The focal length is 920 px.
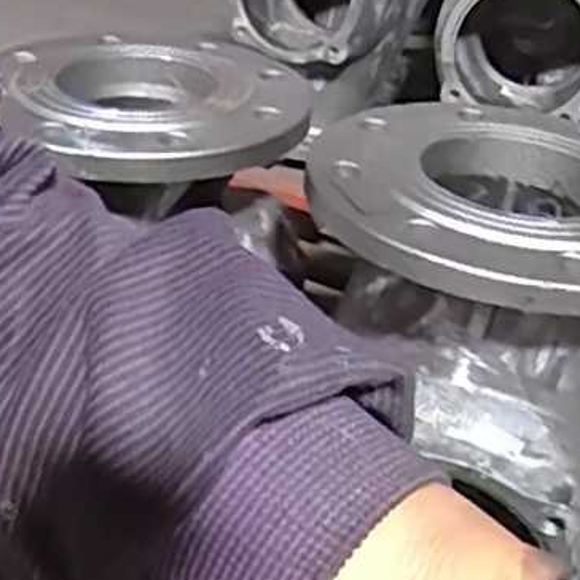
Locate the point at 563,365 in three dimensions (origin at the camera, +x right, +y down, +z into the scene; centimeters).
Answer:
(13.7, 3.8, 47.3)

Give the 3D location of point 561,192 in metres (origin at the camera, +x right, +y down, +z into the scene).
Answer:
(0.151, -0.055, 0.527)

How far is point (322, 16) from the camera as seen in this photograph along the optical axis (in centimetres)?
121.2

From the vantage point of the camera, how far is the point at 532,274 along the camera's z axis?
0.399 meters

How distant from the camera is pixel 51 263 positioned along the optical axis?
196 mm

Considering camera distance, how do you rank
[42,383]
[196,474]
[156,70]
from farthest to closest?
1. [156,70]
2. [42,383]
3. [196,474]

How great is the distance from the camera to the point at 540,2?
3.160 ft

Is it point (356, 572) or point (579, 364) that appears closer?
point (356, 572)

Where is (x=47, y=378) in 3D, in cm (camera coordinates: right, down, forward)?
(-4.7, 1.7, 17.6)

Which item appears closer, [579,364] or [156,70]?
[579,364]

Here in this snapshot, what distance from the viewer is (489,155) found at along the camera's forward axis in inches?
21.22

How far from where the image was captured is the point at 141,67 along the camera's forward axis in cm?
61.7

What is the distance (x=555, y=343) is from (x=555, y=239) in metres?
0.065

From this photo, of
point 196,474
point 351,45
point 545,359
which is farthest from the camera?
point 351,45

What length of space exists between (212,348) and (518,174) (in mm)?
400

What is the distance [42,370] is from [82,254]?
3.2 cm

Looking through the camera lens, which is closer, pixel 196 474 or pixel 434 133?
pixel 196 474

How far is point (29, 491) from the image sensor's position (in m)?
0.179

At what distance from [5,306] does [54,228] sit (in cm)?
2.2

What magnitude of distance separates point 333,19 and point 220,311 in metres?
1.086

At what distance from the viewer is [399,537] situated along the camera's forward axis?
0.519 feet

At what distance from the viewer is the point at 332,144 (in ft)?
1.714

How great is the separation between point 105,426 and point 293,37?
101.8 centimetres
